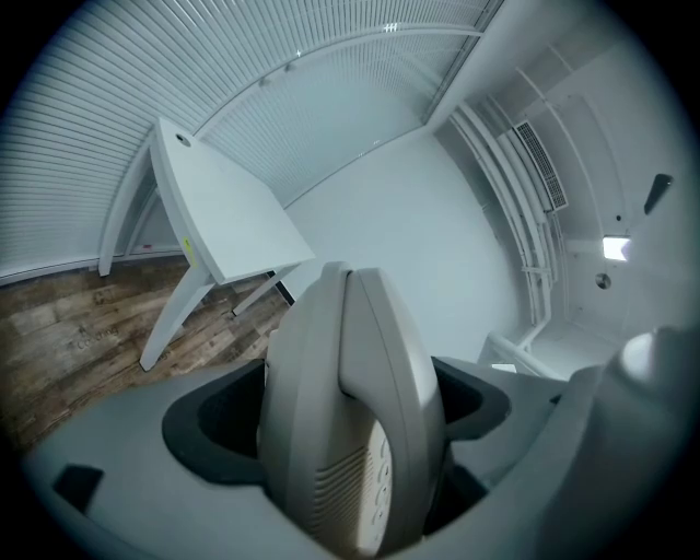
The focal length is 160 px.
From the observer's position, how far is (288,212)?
143.4cm

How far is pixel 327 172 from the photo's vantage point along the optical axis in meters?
1.316

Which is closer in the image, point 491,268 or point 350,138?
point 350,138

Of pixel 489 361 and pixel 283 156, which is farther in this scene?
pixel 489 361

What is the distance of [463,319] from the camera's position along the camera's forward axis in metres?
1.870

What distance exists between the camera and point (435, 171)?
4.762 ft

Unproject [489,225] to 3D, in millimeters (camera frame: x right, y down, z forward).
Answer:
(1701, -663, 1625)

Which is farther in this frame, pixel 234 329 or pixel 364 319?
pixel 234 329

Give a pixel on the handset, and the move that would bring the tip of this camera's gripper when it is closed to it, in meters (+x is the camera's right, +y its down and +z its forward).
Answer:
(381, 416), offset (0.007, 0.012, -0.045)

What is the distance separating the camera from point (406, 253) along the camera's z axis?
1.614 m

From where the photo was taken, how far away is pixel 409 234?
5.170 feet

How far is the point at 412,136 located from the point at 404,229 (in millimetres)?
1030

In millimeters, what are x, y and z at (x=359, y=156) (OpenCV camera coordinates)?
(80, -1166, 1352)

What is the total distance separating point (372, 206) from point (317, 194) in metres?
0.525

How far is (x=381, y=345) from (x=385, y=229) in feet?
5.213

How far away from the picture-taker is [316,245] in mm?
1533

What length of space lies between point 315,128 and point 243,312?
1.370m

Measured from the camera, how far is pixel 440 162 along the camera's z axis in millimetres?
1434
